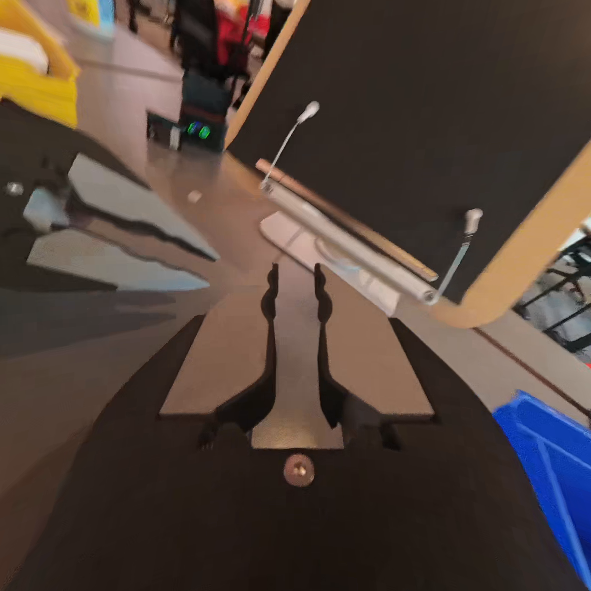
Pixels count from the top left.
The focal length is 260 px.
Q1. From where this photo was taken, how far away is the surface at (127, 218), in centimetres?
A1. Close to 16.2 cm.

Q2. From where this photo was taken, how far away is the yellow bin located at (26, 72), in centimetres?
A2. Close to 21.4 cm.

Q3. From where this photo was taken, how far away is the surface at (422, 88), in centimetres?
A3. Close to 24.2 cm.

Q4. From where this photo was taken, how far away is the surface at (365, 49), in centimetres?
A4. Close to 24.4 cm.

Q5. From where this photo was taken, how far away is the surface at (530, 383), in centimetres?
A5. Close to 39.4 cm.

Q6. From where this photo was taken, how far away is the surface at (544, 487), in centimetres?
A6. Close to 14.8 cm.

